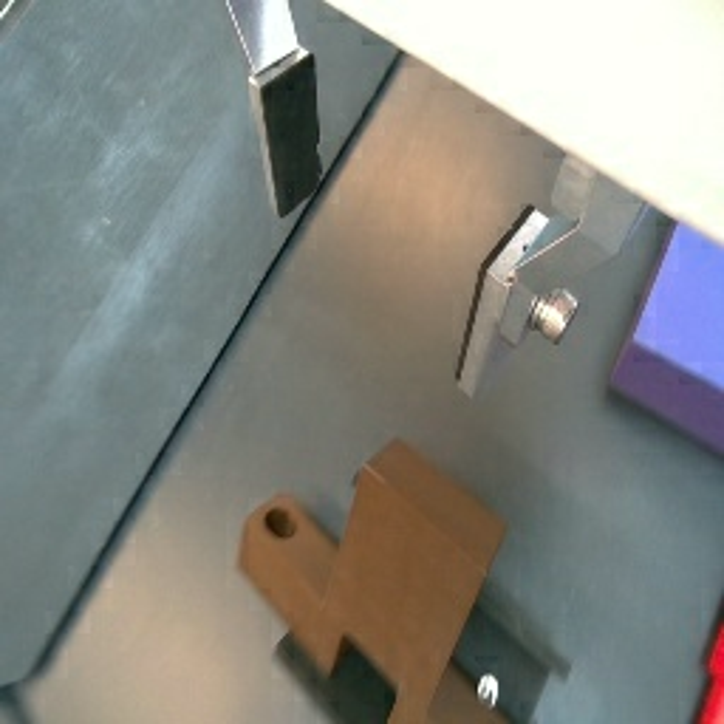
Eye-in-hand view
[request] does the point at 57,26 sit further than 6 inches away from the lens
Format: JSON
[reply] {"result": true}
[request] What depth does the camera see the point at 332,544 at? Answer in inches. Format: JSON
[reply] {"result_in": 10.0}
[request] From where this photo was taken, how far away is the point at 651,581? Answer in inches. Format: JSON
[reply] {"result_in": 9.2}
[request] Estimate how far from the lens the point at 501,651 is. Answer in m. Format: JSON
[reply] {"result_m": 0.237}
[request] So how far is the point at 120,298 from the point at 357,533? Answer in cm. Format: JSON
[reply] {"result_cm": 22.0}
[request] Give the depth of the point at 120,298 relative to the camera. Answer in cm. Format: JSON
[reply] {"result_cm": 31.2}
